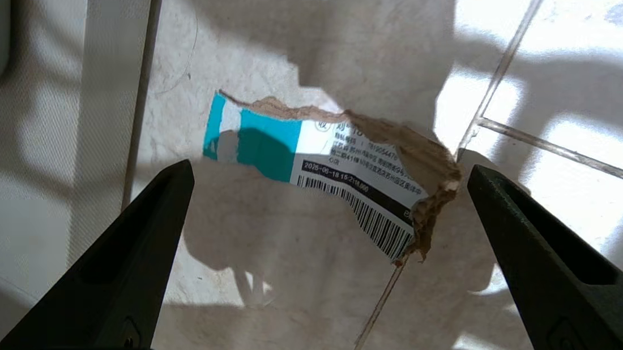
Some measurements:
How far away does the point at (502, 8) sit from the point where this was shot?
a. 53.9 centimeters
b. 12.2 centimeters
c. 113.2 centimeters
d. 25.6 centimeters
b
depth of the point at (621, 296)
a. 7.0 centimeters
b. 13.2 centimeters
a
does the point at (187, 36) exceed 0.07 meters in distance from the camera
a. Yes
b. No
a
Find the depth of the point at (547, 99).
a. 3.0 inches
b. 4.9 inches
b
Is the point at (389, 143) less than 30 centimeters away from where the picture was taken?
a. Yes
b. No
a
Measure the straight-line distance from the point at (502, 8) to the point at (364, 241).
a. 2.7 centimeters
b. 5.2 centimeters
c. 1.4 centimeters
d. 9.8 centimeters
d
